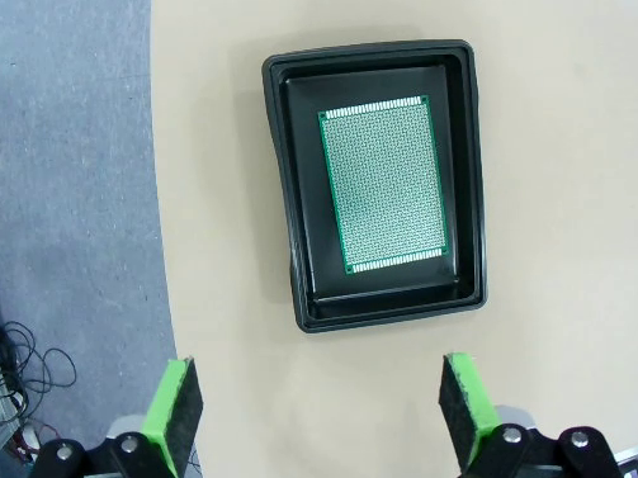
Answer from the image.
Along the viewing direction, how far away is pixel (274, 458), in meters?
roughly 0.381 meters

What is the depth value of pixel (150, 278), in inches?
roughly 48.9 inches

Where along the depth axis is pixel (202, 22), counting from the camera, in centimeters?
roughly 29.3 centimeters

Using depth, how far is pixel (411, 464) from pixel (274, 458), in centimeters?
roughly 12.8 centimeters

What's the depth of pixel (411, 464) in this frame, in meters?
roughly 0.390 meters

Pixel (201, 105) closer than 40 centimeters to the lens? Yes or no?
yes

